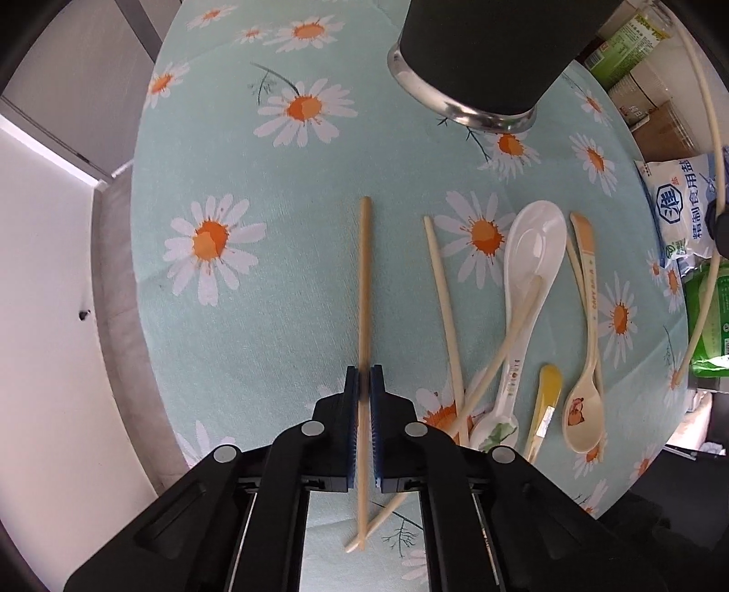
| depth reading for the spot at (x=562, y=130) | 154 mm |
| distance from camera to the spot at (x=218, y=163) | 134 mm |
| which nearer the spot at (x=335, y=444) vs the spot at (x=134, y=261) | the spot at (x=335, y=444) |
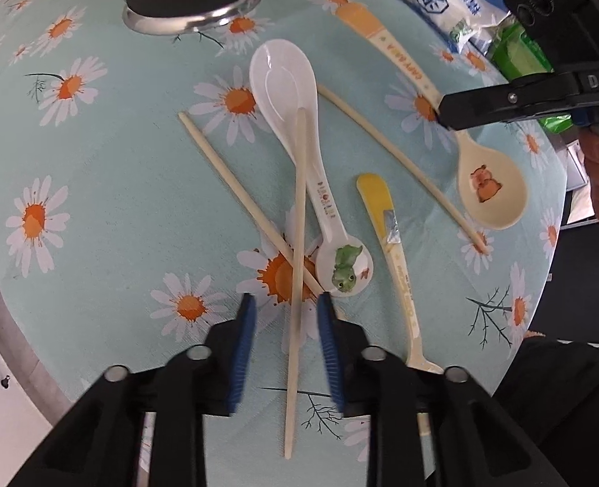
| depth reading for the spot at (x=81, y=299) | 114 mm |
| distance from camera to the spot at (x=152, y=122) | 134 mm |
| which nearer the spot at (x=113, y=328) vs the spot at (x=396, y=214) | the spot at (x=113, y=328) |
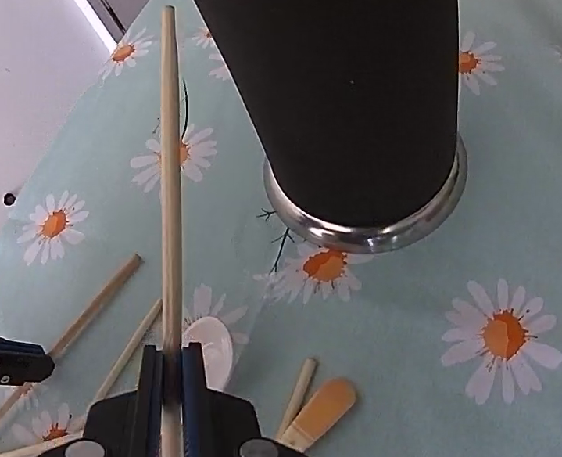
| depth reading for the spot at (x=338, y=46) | 151 mm |
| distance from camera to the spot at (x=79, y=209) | 316 mm |
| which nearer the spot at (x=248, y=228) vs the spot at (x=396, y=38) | the spot at (x=396, y=38) |
